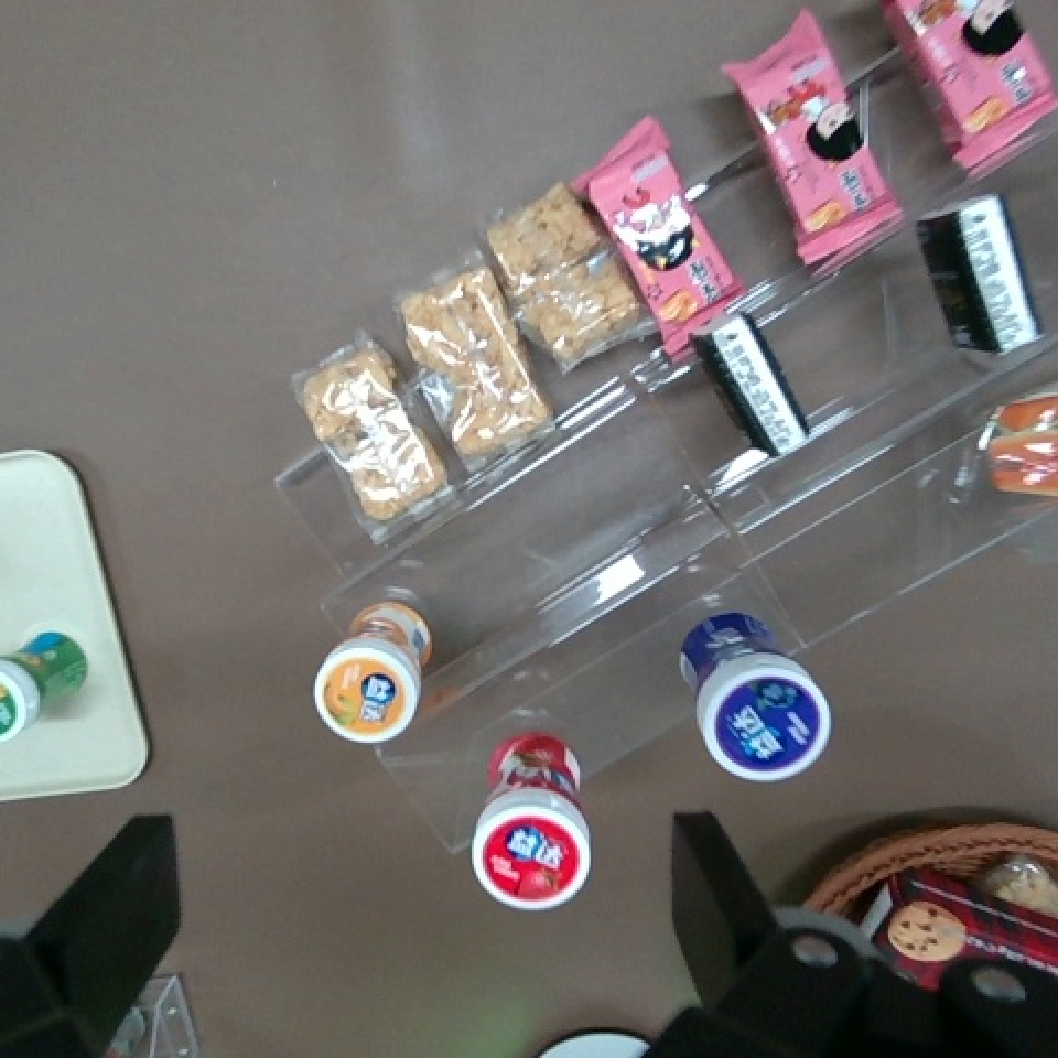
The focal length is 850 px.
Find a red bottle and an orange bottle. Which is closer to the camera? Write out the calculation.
Red bottle: at (530, 849), depth ≈ 39.3 cm
Orange bottle: at (371, 688), depth ≈ 44.4 cm
Comparison: 39.3 < 44.4
Answer: red bottle
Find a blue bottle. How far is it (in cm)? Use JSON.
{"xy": [761, 713], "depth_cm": 37.1}
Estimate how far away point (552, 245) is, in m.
0.514
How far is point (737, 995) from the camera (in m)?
0.088
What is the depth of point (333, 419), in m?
0.540
